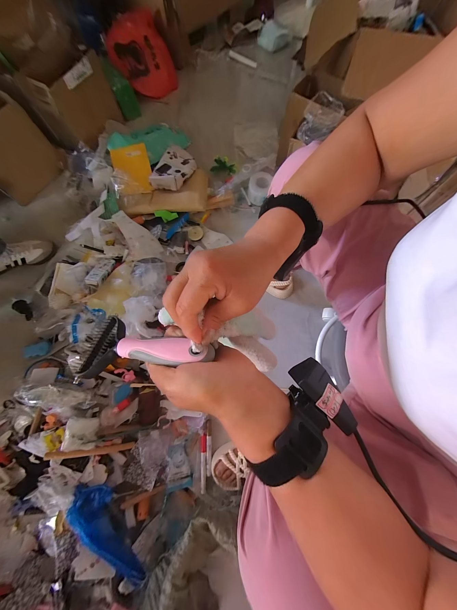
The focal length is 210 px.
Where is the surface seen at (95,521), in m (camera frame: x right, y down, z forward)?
(-0.316, 0.515, 0.504)

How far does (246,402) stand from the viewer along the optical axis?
174 mm

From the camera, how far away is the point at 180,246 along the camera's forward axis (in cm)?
78.5

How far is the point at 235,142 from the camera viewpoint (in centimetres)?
95.1

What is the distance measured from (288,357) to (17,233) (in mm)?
1116

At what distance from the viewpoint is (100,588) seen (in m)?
0.50

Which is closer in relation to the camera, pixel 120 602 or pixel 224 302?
pixel 224 302

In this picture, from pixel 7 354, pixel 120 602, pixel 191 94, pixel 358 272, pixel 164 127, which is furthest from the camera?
pixel 191 94

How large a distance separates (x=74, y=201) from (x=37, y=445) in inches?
31.41

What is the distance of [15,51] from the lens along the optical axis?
0.80 m

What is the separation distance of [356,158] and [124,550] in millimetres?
869

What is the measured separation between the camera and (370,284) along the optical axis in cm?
36.0

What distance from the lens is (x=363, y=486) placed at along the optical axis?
171 mm

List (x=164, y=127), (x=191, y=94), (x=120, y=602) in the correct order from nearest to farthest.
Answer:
(x=120, y=602) < (x=164, y=127) < (x=191, y=94)

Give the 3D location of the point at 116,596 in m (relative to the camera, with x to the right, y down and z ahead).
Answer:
(-0.251, 0.655, 0.477)

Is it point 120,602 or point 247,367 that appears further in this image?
point 120,602

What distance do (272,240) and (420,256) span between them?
0.421ft

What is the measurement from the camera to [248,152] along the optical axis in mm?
931

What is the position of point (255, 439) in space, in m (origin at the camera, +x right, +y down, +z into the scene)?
(0.021, 0.107, 0.169)

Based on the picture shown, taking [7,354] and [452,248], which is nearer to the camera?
[452,248]

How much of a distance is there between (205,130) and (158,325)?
103.8 cm

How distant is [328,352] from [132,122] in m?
1.28

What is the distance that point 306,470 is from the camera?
160 millimetres
